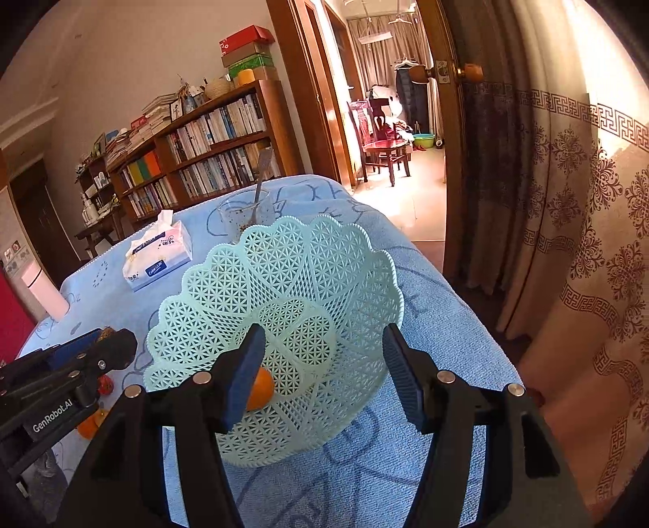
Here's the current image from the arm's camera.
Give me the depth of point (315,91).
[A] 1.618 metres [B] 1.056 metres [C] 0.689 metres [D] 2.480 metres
B

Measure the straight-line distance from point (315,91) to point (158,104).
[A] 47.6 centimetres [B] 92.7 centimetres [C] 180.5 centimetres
B

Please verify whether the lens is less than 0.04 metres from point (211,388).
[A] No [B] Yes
A

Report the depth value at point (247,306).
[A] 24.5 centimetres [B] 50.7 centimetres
A

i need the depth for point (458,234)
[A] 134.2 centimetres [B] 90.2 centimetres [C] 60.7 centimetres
C

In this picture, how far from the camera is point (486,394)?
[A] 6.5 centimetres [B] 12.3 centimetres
A

